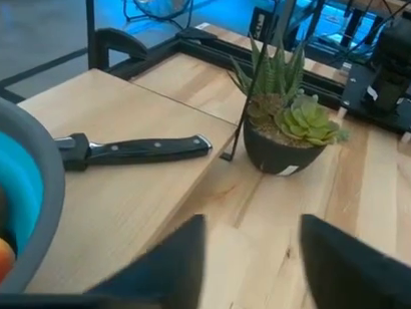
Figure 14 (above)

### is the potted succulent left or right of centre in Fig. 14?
right

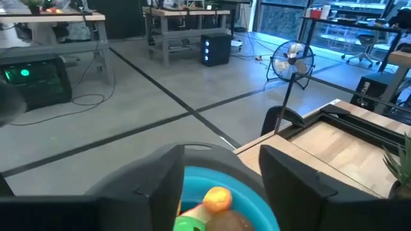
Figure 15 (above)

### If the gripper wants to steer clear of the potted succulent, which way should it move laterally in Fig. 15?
left

